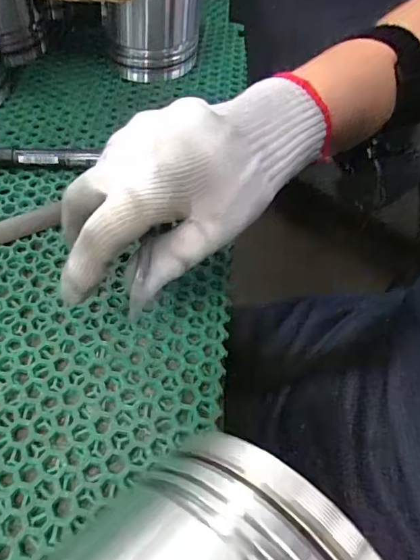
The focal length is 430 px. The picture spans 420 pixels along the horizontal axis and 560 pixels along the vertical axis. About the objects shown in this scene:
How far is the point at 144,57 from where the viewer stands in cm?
39.4

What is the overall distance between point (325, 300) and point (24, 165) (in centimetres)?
31.4

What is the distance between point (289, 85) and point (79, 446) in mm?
221

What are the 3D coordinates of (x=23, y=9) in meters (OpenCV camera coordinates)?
(-0.184, -0.262, 0.393)

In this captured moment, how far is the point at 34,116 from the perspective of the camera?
366mm

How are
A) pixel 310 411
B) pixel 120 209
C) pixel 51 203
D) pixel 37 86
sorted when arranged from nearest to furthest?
pixel 120 209 < pixel 51 203 < pixel 310 411 < pixel 37 86

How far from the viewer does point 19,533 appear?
0.598 ft

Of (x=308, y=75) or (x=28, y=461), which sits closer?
(x=28, y=461)

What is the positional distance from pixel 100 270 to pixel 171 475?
99mm

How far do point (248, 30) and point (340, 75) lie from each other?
745 millimetres

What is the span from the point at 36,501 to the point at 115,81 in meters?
0.368

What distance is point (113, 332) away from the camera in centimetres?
25.3

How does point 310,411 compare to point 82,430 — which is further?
point 310,411

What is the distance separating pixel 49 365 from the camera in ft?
0.766

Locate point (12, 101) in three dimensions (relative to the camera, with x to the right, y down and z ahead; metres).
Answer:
(-0.187, -0.166, 0.374)

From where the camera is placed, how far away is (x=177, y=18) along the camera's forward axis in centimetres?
39.6

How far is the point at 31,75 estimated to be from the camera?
0.401 meters

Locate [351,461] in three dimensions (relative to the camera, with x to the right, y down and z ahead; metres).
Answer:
(0.085, 0.116, 0.292)

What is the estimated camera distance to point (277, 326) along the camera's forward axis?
45.4 centimetres

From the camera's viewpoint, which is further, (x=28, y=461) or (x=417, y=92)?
(x=417, y=92)

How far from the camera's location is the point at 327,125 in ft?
0.789

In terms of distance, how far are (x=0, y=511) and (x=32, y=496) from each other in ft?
0.053

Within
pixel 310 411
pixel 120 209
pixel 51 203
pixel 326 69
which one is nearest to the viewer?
pixel 120 209
